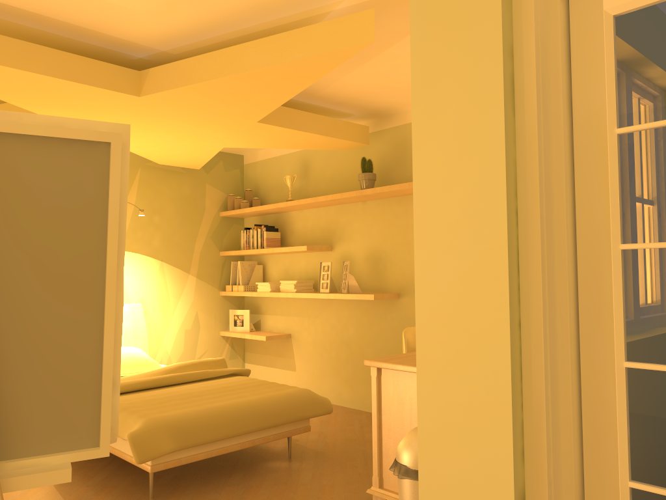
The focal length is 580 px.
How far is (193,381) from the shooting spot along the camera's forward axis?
389 centimetres

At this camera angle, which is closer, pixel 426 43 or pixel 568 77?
pixel 568 77

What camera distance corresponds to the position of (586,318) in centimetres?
169

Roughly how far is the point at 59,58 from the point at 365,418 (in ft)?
10.6

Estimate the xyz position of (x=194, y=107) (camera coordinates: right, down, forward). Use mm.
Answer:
(-847, -866, 3516)

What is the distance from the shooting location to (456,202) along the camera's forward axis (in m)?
1.80

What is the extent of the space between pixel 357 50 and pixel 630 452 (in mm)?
1950

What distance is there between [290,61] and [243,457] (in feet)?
7.76

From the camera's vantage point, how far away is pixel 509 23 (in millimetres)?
1729

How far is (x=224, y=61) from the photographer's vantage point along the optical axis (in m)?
2.98

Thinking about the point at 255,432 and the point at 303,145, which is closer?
the point at 255,432

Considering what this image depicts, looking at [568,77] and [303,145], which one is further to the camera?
[303,145]

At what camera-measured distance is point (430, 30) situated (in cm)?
188

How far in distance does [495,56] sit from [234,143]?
3.04 m

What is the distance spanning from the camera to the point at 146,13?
279 cm

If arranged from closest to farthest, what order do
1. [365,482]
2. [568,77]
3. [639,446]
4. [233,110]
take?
[639,446]
[568,77]
[365,482]
[233,110]

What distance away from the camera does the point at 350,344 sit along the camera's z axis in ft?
16.1

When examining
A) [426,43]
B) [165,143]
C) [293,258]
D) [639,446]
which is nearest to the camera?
[639,446]

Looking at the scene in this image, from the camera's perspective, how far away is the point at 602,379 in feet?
5.41

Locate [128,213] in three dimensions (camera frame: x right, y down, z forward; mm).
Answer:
(-1838, -324, 5182)

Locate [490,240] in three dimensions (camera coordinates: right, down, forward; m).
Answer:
(0.47, -0.03, 1.71)

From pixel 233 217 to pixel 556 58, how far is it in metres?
4.55

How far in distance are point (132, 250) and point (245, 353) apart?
161 centimetres
